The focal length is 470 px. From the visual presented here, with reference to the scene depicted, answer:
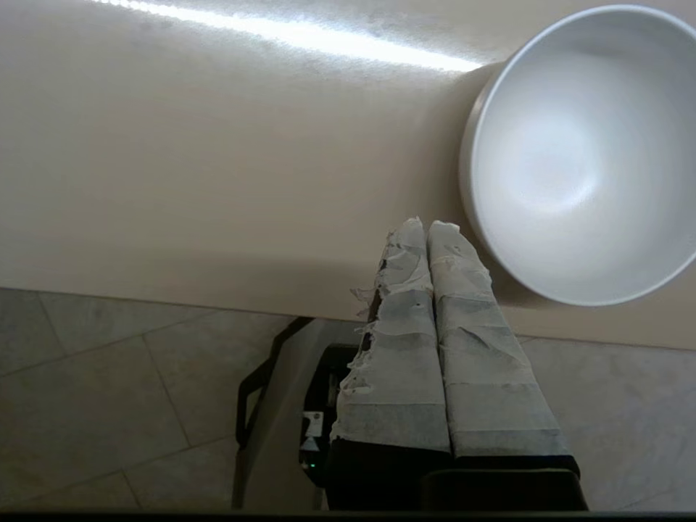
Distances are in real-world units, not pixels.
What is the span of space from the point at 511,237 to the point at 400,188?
0.062 m

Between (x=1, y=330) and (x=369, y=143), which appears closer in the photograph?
(x=369, y=143)

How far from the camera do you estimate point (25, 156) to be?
8.85 inches

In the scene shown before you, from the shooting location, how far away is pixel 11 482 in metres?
1.230

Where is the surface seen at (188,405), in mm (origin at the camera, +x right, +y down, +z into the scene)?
(-400, 366, 1221)

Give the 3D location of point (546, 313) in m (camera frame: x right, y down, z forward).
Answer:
(0.113, 0.030, 0.260)

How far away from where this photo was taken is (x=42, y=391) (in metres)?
1.189

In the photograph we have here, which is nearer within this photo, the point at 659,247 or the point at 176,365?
the point at 659,247

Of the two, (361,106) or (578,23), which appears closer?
(578,23)

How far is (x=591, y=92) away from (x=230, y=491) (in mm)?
1339

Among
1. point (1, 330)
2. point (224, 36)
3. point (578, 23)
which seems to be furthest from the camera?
point (1, 330)

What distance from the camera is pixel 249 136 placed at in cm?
23.0

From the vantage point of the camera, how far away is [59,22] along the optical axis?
8.46 inches

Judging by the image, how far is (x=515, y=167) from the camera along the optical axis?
0.736 ft

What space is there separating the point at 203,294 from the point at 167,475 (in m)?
1.213

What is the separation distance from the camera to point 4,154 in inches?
8.82

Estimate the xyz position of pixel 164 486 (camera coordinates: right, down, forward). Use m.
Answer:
(-0.475, 0.591, 1.261)

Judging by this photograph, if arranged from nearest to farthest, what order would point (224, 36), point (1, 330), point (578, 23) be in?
1. point (578, 23)
2. point (224, 36)
3. point (1, 330)

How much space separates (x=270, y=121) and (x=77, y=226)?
0.338 ft

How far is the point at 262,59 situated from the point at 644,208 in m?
0.189

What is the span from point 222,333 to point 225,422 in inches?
9.52

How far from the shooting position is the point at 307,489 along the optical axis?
3.325 feet

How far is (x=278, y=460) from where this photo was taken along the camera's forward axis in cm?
99.6
